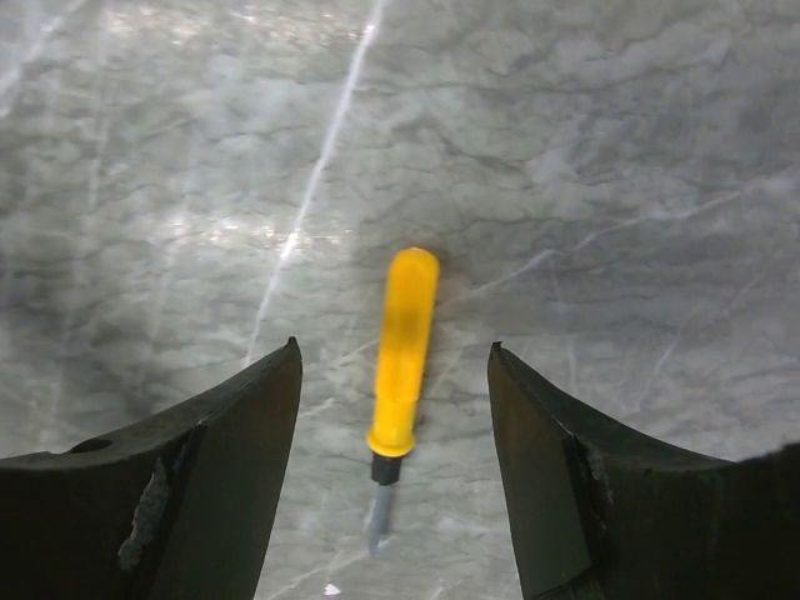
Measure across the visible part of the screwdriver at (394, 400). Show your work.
Actual size ~ 1.5 cm
Edge pixels: (374, 398), (415, 404)
Size in pixels = sqrt((415 - 374)**2 + (404 - 398)**2) = 41 px
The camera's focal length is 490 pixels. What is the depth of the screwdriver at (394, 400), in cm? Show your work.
Distance from the camera = focal length * actual size / size in pixels = 490 * 1.5 / 41 = 17.9 cm
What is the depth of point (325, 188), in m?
0.17
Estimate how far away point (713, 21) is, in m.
0.14
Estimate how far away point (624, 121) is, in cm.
15.1
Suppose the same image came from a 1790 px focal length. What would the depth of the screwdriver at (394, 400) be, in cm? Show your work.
Distance from the camera = focal length * actual size / size in pixels = 1790 * 1.5 / 41 = 65.5 cm
